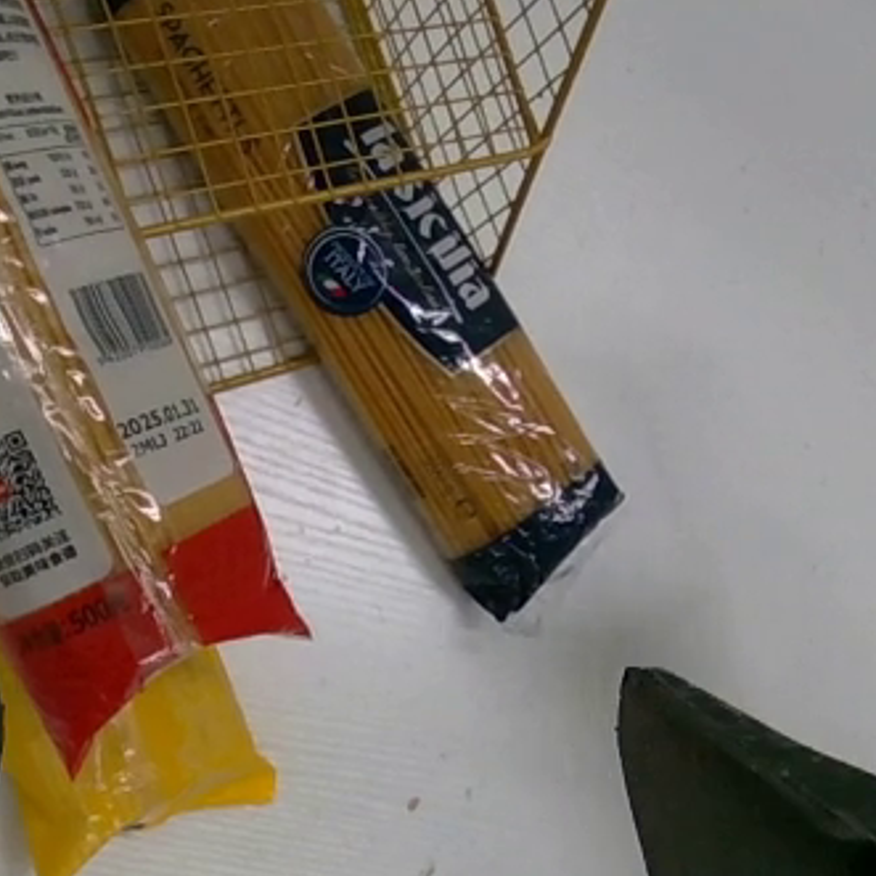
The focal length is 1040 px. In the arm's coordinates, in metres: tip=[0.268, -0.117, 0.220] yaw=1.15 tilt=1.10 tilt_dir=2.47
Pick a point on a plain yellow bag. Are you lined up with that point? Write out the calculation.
Plain yellow bag: at (149, 755)
Spot straight below the gripper: (108, 710)
Error right in the picture ≈ 0.024 m
Error up in the picture ≈ -0.012 m
Picture right, in the arm's axes = (cos(yaw), sin(yaw)) = (cos(1.15), sin(1.15)) = (0.408, 0.913)
Picture up, in the arm's axes = (-sin(yaw), cos(yaw)) = (-0.913, 0.408)
Move = error right * picture right + error up * picture up = 0.024 * (0.408, 0.913) + (-0.012) * (-0.913, 0.408) = (0.021, 0.017) m
New position = tip + move = (0.268, -0.117) + (0.021, 0.017) = (0.289, -0.100) m
Length of the move = sqrt(0.021^2 + 0.017^2) = 0.027 m
Lined up (within 0.02 m)? 0.027 >= 0.02, so no
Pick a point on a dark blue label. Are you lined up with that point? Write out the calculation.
Dark blue label: at (403, 321)
Spot straight below the gripper: (108, 710)
Error right in the picture ≈ 0.113 m
Error up in the picture ≈ 0.140 m
Picture right, in the arm's axes = (cos(yaw), sin(yaw)) = (cos(1.15), sin(1.15)) = (0.408, 0.913)
Picture up, in the arm's axes = (-sin(yaw), cos(yaw)) = (-0.913, 0.408)
Move = error right * picture right + error up * picture up = 0.113 * (0.408, 0.913) + 0.140 * (-0.913, 0.408) = (-0.082, 0.160) m
New position = tip + move = (0.268, -0.117) + (-0.082, 0.160) = (0.186, 0.043) m
Length of the move = sqrt((-0.082)^2 + 0.160^2) = 0.180 m
Lined up (within 0.02 m)? 0.180 >= 0.02, so no
